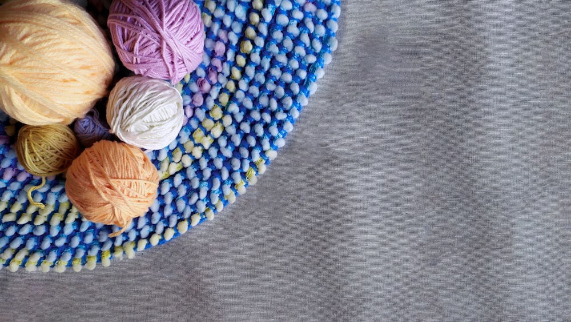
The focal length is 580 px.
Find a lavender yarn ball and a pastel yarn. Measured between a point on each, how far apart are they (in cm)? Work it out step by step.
Lavender yarn ball: pixel (91, 129), depth ≈ 45.5 cm
Pastel yarn: pixel (112, 183), depth ≈ 43.1 cm
Offset in the image plane ≈ 4.9 cm
Depth offset = 45.5 - 43.1 = 2.4 cm
Straight-line distance = √(offset in the image plane² + depth offset²) = √(4.9² + 2.4²) = 5.5 cm
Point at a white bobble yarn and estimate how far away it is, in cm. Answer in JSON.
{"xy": [145, 112], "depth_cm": 43.0}
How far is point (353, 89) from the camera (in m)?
0.497
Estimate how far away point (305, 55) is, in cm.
48.0
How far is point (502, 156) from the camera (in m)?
0.493
